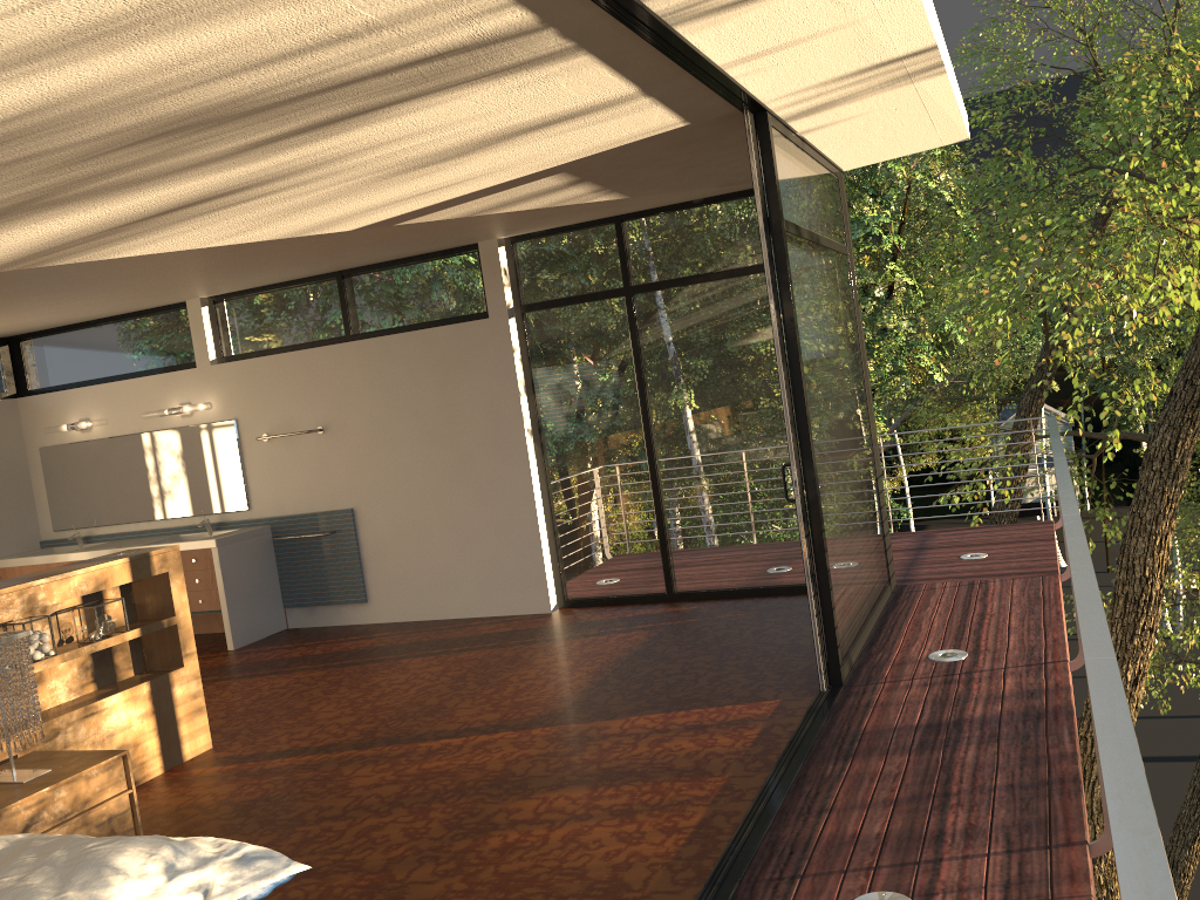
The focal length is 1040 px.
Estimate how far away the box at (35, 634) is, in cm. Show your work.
Edge pixels: (0, 634), (54, 634)
Physical size ≈ 22.0 cm
Size in pixels = 54 - 0 = 54 px
Distance = focal length * physical size / size in pixels = 1040 * 22.0 / 54 = 423.7 cm
